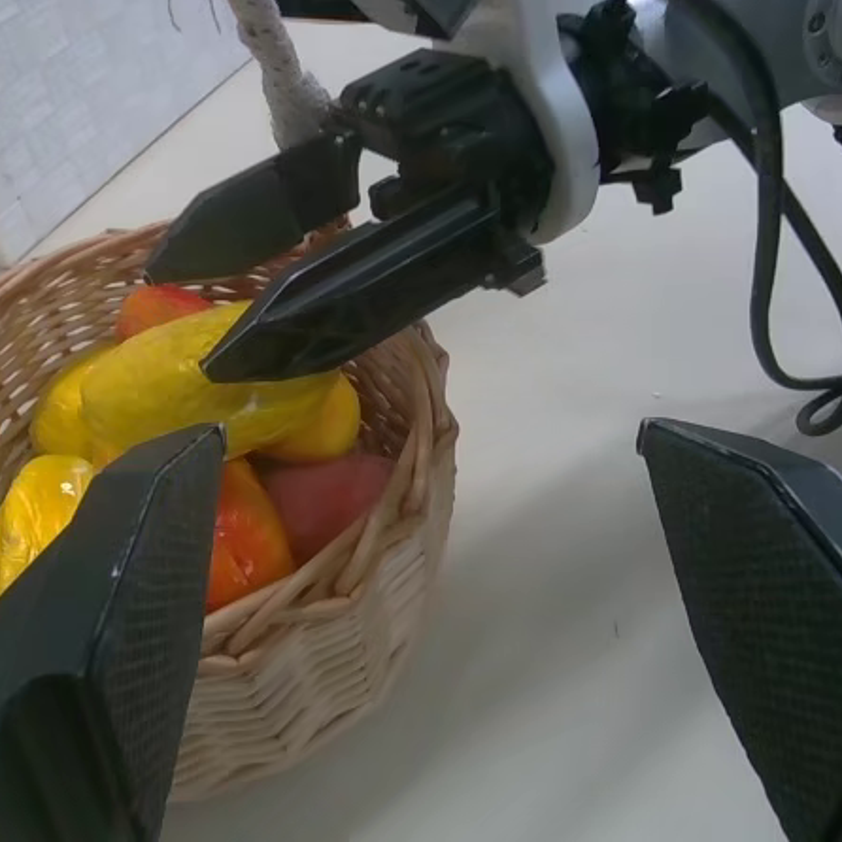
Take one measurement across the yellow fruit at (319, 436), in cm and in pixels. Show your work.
True span ~ 3.0 cm
Endpoints: (293, 462), (358, 401)
Apparent span = sqrt((358 - 293)**2 + (462 - 401)**2) = 89 px
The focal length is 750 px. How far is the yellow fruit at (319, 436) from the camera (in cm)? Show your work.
Distance = focal length * true span / apparent span = 750 * 3.0 / 89 = 25.3 cm
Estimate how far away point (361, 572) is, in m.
0.187
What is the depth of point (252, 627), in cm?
17.8
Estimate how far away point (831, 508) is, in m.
0.069
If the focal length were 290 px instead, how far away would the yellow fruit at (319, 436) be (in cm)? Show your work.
Distance = focal length * true span / apparent span = 290 * 3.0 / 89 = 9.8 cm
